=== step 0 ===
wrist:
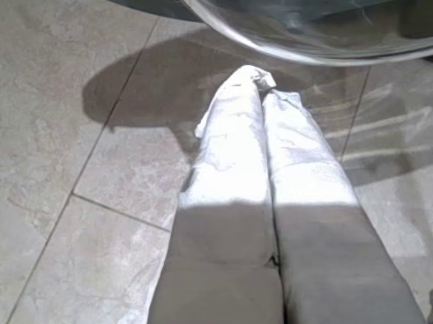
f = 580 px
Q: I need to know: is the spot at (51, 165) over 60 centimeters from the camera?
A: yes
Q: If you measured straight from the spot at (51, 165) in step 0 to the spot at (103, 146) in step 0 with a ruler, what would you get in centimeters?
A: 7.8 centimeters
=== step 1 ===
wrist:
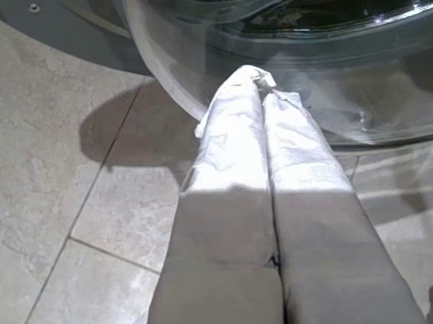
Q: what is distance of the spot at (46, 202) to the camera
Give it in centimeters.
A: 79.7 centimeters
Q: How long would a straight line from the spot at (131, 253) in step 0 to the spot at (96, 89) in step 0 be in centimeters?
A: 25.6 centimeters
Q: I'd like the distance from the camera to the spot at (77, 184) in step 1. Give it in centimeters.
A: 80.6 centimeters
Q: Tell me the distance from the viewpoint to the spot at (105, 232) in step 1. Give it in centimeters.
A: 78.4 centimeters
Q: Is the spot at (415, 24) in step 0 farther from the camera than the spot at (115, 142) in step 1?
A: no
